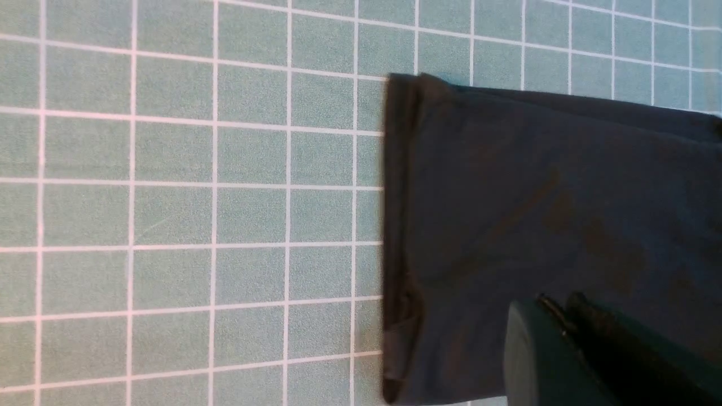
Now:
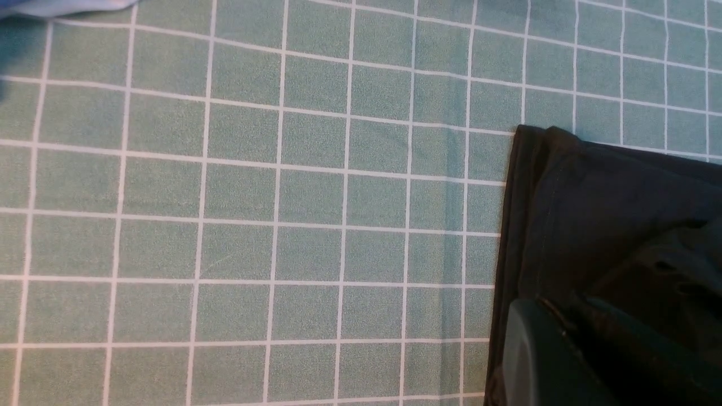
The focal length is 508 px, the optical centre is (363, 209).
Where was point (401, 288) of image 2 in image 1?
[349, 247]
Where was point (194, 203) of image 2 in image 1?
[123, 164]
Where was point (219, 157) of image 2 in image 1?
[149, 115]
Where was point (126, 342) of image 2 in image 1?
[57, 314]
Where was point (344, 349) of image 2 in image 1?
[293, 310]
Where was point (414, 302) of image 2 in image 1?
[363, 260]
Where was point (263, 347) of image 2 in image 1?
[206, 313]
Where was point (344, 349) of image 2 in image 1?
[292, 311]
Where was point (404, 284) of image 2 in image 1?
[352, 243]
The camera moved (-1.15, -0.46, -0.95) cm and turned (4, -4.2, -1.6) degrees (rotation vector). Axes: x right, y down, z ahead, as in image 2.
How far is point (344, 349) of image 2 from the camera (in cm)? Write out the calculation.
Same point in image 1: (293, 310)
Lens distortion: small
With the camera's turn undone = (293, 310) rotated by (-4, 4.2, 1.6) degrees = (327, 345)
Parallax in x = 327 - 344 = -17 px
Pixels from centre = 327 - 363 = -36 px
Depth = (focal length × move right - pixels from centre × move ahead) / parallax = (508 × (-1.15) - (-36) × (-0.95)) / (-17) = (-584.2 - 34.2) / (-17) = -618.4 / (-17) = 36.4 cm
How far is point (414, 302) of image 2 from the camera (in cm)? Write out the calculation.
Same point in image 1: (363, 260)
Lens distortion: small
With the camera's turn undone = (363, 260) rotated by (-4, 4.2, 1.6) degrees = (399, 297)
Parallax in x = 399 - 414 = -15 px
Pixels from centre = 399 - 363 = 36 px
Depth = (focal length × move right - pixels from centre × move ahead) / parallax = (508 × (-1.15) - 36 × (-0.95)) / (-15) = (-584.2 - (-34.2)) / (-15) = -550 / (-15) = 36.7 cm
